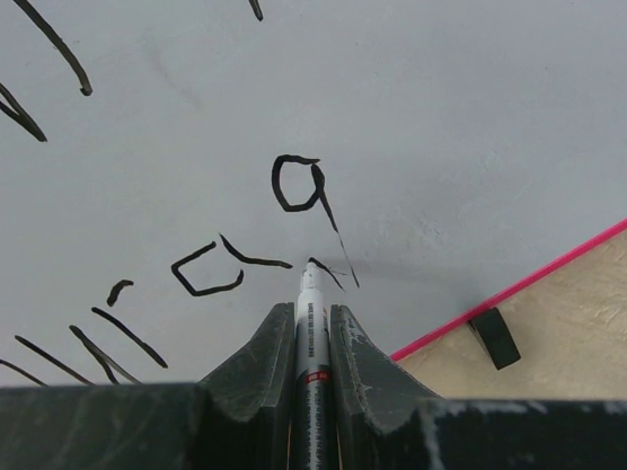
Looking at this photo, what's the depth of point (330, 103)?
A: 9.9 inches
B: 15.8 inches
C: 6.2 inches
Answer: C: 6.2 inches
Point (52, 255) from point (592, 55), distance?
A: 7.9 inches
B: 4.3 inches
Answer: A: 7.9 inches
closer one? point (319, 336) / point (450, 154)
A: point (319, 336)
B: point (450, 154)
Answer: A: point (319, 336)
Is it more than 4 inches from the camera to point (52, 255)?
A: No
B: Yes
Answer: B: Yes
